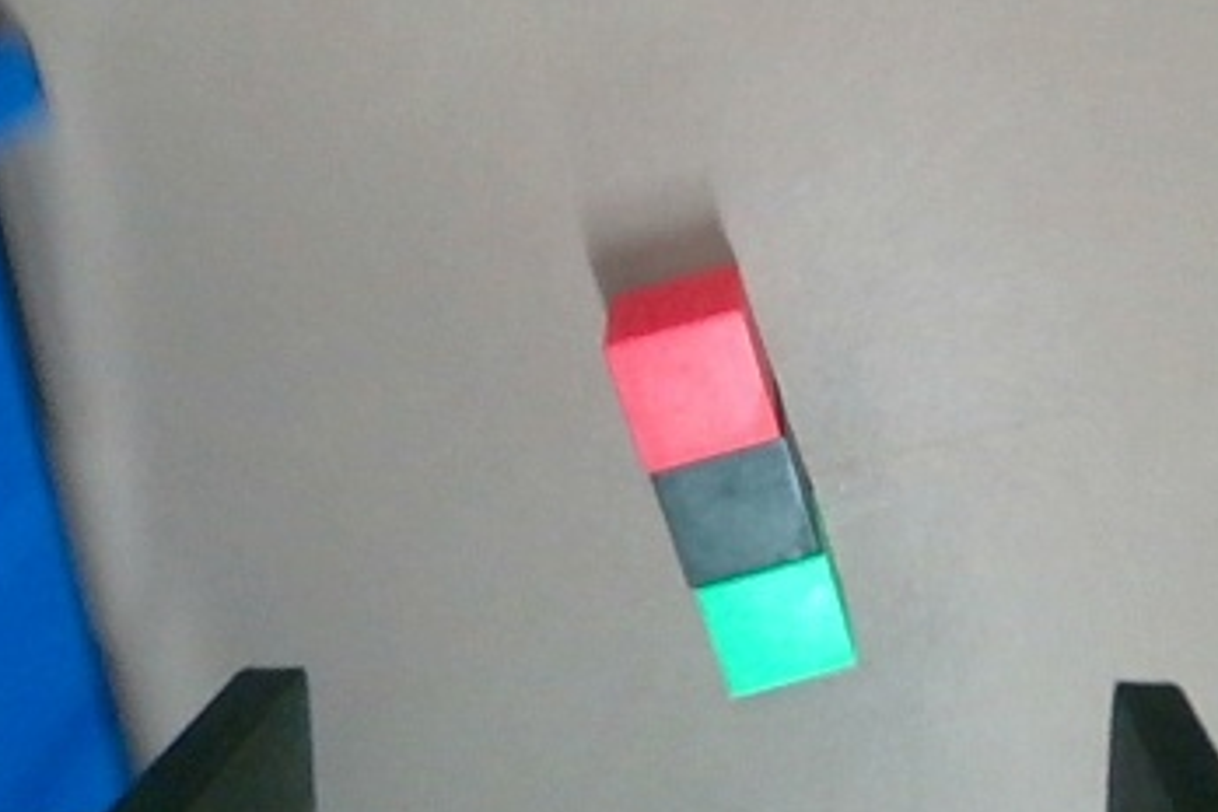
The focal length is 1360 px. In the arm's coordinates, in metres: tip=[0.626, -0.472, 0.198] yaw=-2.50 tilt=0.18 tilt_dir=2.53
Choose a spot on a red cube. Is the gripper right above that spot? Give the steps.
Red cube: at (687, 369)
Where the gripper would land: (713, 332)
Gap right in the picture ≈ -0.007 m
Gap up in the picture ≈ -0.009 m
Picture right, in the arm's axes = (cos(yaw), sin(yaw)) = (cos(-2.50), sin(-2.50)) = (-0.801, -0.598)
Picture up, in the arm's axes = (-sin(yaw), cos(yaw)) = (0.598, -0.801)
Move = gap right × picture right + gap up × picture up = -0.007 × (-0.801, -0.598) + (-0.009) × (0.598, -0.801) = (0.000, 0.011) m
New position = tip + move = (0.626, -0.472) + (0.000, 0.011) = (0.626, -0.461) m
Length of the move = √(0.000² + 0.011²) = 0.011 m
Lined up (within 0.02 m)? 0.011 < 0.02, so yes
